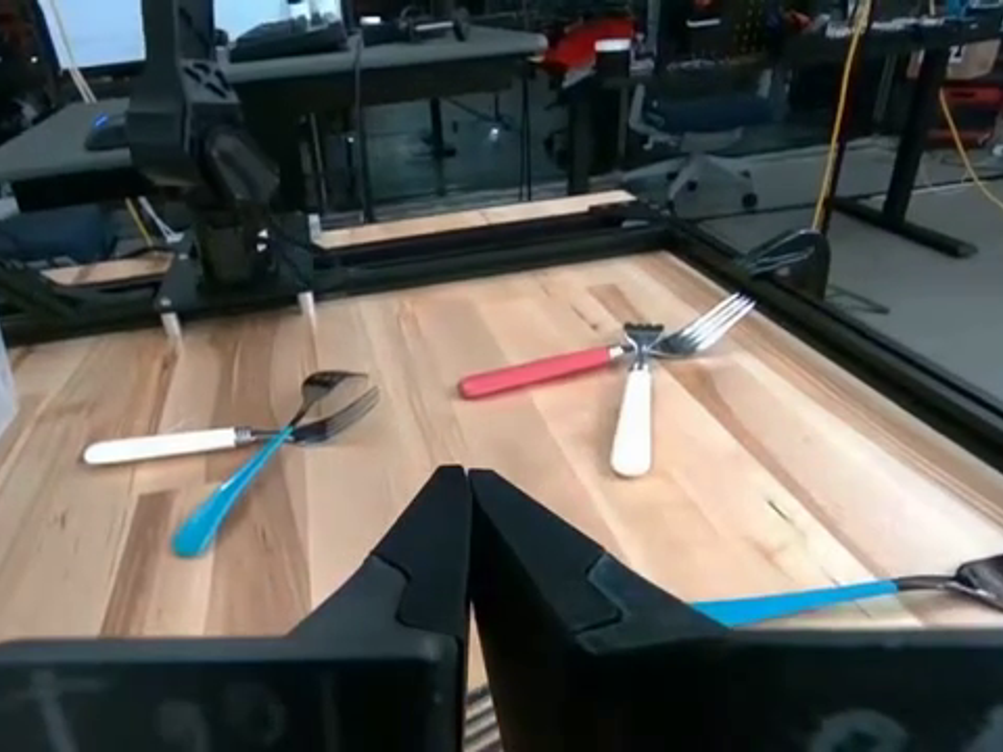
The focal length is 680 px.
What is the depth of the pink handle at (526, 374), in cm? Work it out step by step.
Real size ≈ 9.7 cm
Opposite edges: (459, 390), (608, 356)
Apparent size = √((608 − 459)² + (390 − 356)²) = 153 px
Distance = focal length × real size / apparent size = 680 × 9.7 / 153 = 43.1 cm
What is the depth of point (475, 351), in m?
0.457
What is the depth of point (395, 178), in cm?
361.9
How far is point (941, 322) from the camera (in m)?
2.200
